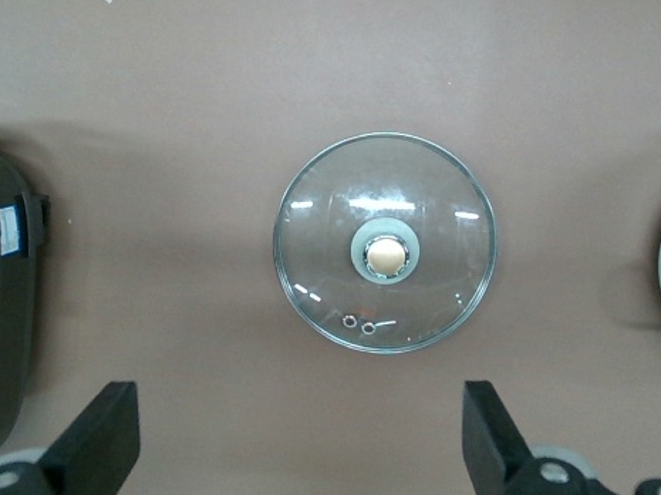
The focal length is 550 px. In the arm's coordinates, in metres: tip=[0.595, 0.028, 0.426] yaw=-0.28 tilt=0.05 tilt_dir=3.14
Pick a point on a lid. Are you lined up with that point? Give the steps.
Lid: pixel (387, 229)
Where the gripper would land: (348, 202)
Gap right in the picture ~ 0.039 m
Gap up in the picture ~ -0.025 m
Picture right, in the arm's axes = (cos(yaw), sin(yaw)) = (cos(-0.28), sin(-0.28)) = (0.961, -0.276)
Picture up, in the arm's axes = (-sin(yaw), cos(yaw)) = (0.276, 0.961)
Move = gap right * picture right + gap up * picture up = 0.039 * (0.961, -0.276) + (-0.025) * (0.276, 0.961) = (0.031, -0.035) m
New position = tip + move = (0.595, 0.028) + (0.031, -0.035) = (0.626, -0.007) m
Distance to move = sqrt(0.031**2 + (-0.035)**2) = 0.047 m
Lined up (within 0.02 m)? 0.047 >= 0.02, so no
